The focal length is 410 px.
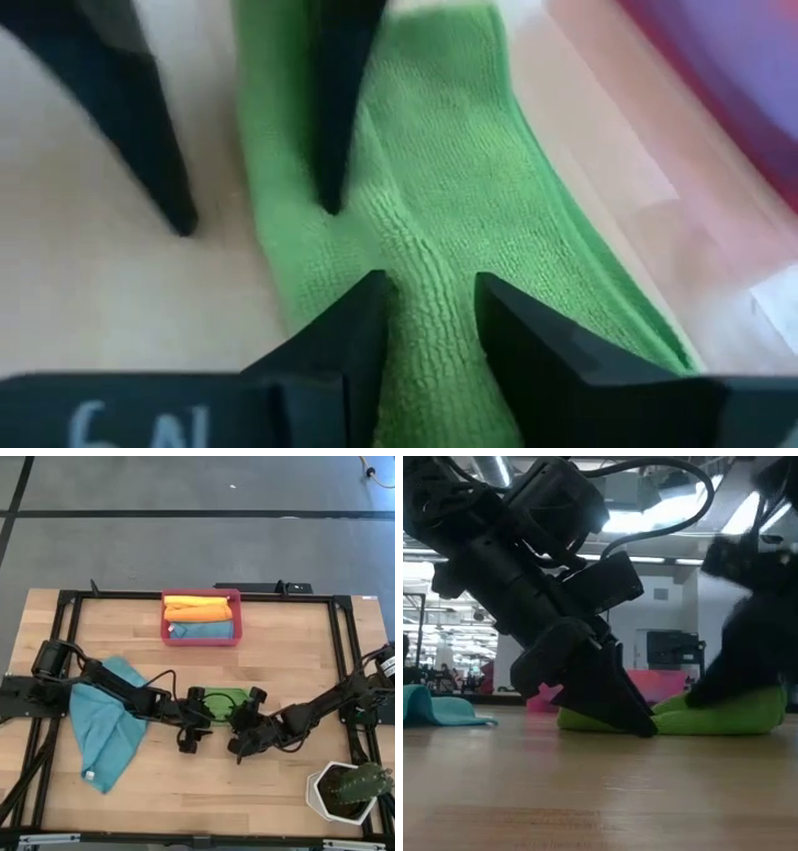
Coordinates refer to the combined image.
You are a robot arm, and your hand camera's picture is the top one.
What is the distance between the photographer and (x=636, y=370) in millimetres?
58

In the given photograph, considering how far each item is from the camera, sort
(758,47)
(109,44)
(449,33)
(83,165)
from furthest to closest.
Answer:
(758,47)
(449,33)
(83,165)
(109,44)

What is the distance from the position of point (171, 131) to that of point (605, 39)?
0.771 ft

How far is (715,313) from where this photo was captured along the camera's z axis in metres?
0.16

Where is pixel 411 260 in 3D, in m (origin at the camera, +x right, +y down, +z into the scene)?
(0.003, 0.011, 0.122)

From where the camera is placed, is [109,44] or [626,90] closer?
[109,44]

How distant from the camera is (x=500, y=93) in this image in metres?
0.17

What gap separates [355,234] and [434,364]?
0.05m

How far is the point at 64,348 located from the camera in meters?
0.10

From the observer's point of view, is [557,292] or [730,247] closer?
[557,292]

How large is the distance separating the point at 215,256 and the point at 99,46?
0.06 metres

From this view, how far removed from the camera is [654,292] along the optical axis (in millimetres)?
157

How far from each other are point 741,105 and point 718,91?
1.4cm

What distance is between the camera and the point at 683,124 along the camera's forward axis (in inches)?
8.47

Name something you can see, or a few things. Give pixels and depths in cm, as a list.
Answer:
- green towel (431,280): 11.9 cm

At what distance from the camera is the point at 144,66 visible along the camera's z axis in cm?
10.0

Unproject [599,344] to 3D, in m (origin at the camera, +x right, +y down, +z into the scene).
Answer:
(0.033, 0.020, 0.067)

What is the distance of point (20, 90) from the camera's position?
0.415ft
